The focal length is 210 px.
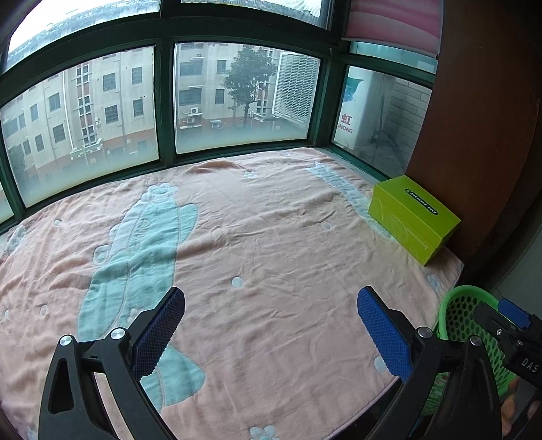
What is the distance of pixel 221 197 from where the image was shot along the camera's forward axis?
0.51 m

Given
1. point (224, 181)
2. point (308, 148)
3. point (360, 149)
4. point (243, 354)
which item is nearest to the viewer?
point (243, 354)

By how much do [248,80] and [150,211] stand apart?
20.98 inches

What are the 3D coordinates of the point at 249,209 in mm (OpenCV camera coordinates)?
(-49, -24, 480)

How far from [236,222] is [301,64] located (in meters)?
0.68

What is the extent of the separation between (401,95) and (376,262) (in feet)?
3.81

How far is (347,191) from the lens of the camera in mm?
600

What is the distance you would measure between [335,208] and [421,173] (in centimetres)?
27.5

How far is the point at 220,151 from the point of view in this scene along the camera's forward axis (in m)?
0.71

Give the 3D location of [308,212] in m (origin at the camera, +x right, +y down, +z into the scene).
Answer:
(0.087, -0.018, 0.492)

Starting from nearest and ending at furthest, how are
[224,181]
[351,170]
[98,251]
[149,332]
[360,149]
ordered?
1. [149,332]
2. [98,251]
3. [224,181]
4. [351,170]
5. [360,149]

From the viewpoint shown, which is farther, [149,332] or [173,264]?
[173,264]

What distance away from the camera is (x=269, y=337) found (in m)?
0.26

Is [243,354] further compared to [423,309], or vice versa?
[423,309]

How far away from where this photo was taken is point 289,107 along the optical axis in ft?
2.54

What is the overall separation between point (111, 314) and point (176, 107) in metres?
0.58

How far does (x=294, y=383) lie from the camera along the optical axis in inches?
8.15

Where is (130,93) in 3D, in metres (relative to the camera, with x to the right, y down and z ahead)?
(-0.406, -0.374, 0.441)

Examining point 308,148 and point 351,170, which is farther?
point 308,148

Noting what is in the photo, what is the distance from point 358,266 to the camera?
37.5 cm

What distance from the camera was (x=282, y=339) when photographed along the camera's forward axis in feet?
0.84

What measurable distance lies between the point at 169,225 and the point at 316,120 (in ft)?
2.40

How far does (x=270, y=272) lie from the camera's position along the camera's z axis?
13.72 inches
